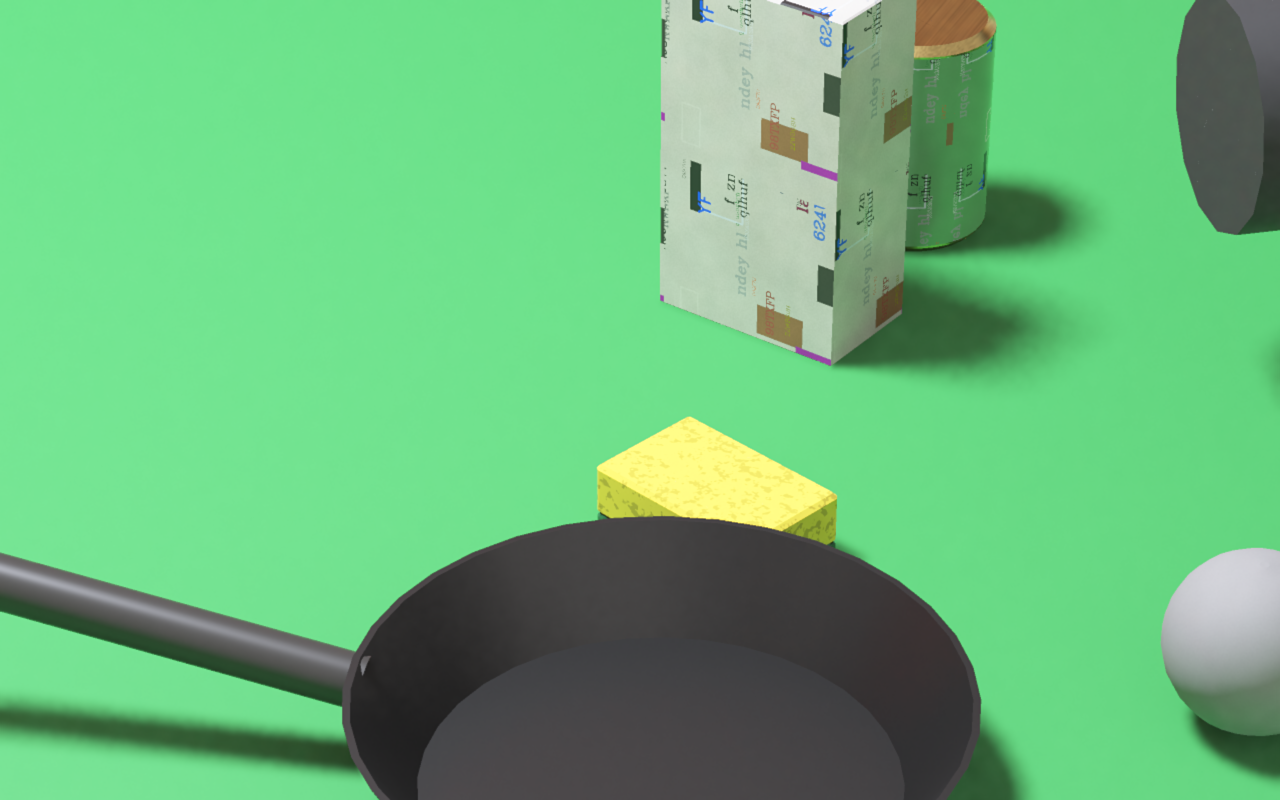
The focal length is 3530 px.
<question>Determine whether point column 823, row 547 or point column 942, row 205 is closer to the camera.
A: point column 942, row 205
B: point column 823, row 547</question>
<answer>B</answer>
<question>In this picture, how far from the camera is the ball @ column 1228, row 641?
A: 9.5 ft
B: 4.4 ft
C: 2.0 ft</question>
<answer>B</answer>
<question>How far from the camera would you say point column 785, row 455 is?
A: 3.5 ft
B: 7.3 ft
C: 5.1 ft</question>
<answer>C</answer>
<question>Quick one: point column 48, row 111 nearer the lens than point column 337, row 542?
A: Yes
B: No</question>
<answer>B</answer>
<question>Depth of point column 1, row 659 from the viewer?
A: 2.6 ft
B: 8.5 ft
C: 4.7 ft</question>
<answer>C</answer>
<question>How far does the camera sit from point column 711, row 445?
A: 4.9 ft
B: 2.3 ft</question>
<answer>A</answer>
